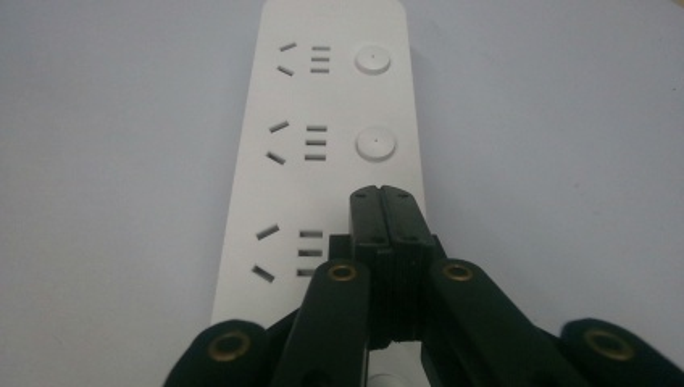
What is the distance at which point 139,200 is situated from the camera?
152mm

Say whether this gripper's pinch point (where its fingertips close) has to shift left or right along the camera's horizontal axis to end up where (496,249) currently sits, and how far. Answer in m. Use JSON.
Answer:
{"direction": "right", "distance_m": 0.056}

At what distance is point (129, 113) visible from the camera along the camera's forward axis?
6.80 inches

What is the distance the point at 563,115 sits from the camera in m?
0.180

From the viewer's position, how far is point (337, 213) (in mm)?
118

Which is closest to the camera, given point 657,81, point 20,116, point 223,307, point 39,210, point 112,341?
point 223,307

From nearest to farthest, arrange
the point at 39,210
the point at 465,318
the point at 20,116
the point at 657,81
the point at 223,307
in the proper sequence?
the point at 465,318
the point at 223,307
the point at 39,210
the point at 20,116
the point at 657,81

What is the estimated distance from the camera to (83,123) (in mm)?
169

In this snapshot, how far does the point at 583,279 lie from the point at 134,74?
0.234 meters

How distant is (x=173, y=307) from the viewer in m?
0.134

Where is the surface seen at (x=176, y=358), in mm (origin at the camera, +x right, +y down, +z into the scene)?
(-60, 60, 126)

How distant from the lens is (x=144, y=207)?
15.1 centimetres

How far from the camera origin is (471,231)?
150 millimetres

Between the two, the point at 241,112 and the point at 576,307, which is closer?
the point at 576,307

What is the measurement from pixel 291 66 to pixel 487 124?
0.330 ft

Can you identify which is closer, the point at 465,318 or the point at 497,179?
the point at 465,318

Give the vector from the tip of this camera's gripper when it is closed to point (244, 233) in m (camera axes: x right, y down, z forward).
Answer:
(-0.041, 0.007, 0.003)

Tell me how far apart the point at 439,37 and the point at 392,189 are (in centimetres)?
14.8

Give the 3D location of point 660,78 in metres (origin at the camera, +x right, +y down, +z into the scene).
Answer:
(0.178, -0.064, 0.194)

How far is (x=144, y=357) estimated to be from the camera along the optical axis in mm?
126

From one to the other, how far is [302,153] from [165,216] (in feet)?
0.227

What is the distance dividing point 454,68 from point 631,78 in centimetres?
10.0

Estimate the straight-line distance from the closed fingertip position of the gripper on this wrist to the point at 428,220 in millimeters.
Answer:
49

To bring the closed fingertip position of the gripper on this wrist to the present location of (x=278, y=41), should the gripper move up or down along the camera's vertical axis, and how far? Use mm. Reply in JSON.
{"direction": "up", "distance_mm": 73}

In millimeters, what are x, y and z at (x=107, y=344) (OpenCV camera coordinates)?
(-86, 55, 127)

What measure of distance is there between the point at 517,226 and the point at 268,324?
11.2cm
